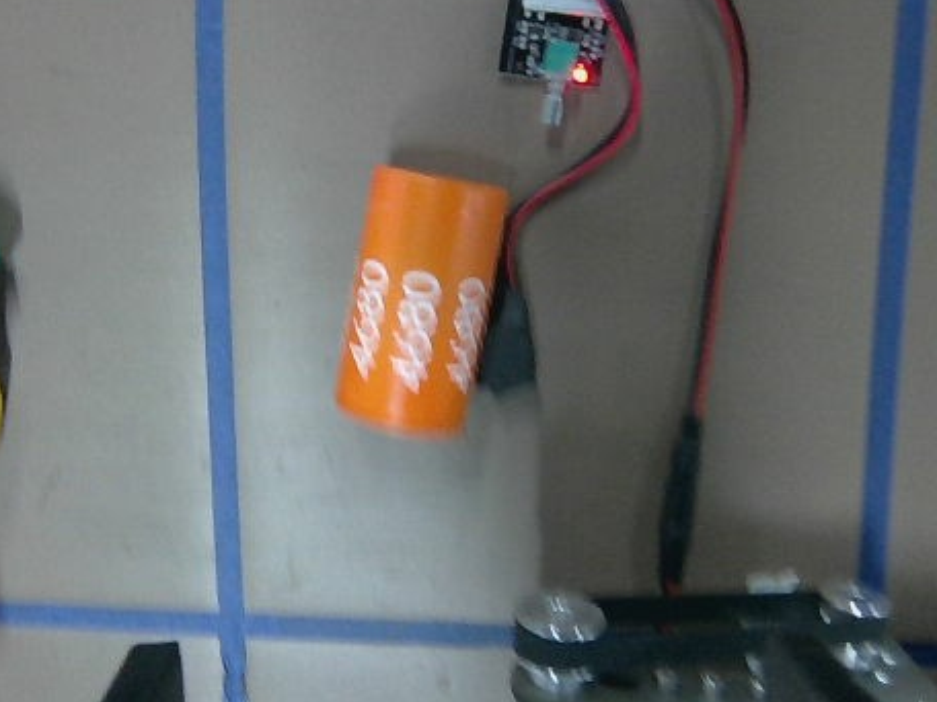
Operator: Estimate the distance between the fingertips and the orange cylinder at <430, 249>. Report lengths in centimeters. Tell me briefly.
Robot: roughly 16.7 centimetres
